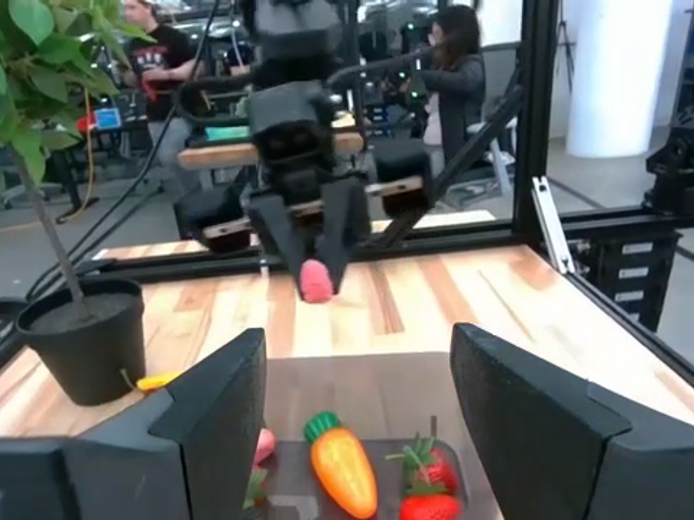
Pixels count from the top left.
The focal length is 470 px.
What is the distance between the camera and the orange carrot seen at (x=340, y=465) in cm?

33.9

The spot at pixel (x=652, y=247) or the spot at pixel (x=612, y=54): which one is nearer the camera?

spot at pixel (x=652, y=247)

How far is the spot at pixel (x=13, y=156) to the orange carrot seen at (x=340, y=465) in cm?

38.6

